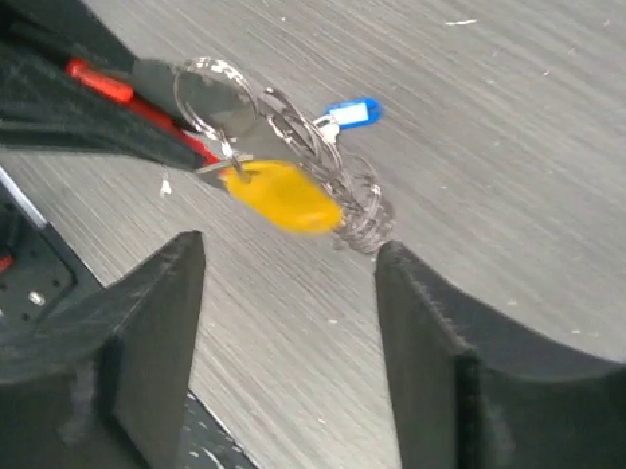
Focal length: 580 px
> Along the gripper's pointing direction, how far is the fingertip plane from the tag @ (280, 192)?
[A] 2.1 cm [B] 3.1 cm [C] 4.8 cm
[A]
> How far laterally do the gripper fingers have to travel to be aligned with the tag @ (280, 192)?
0.2 cm left
